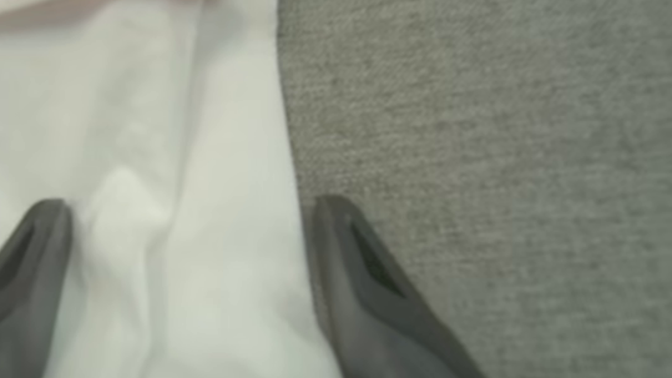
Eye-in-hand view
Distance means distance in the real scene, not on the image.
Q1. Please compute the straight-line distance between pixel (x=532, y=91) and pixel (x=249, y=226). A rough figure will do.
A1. roughly 5 cm

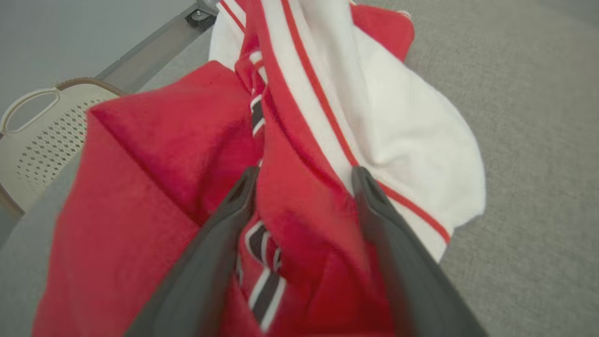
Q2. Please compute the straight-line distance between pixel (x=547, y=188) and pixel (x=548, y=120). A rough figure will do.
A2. roughly 6 cm

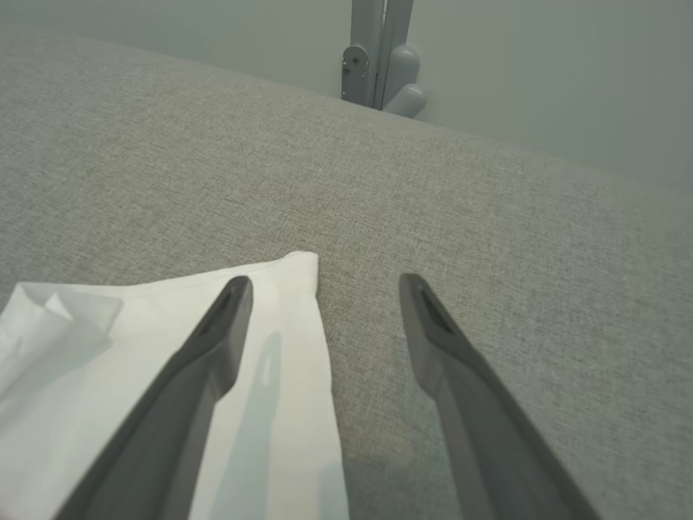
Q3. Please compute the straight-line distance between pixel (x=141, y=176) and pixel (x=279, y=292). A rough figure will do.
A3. roughly 10 cm

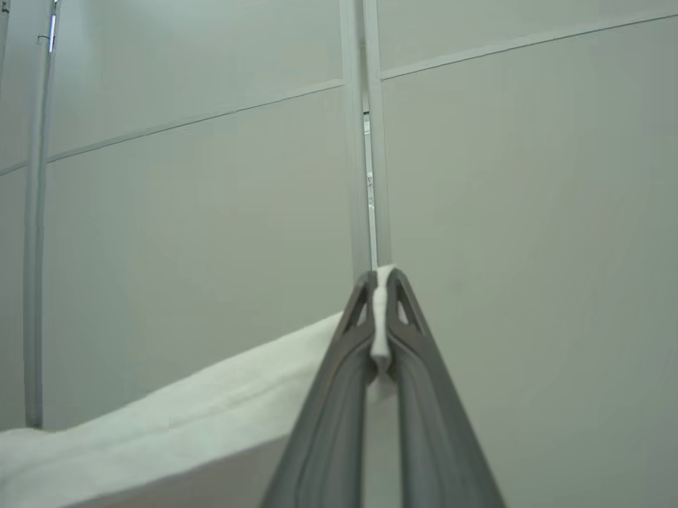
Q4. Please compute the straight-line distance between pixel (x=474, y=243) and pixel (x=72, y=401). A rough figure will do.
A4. roughly 95 cm

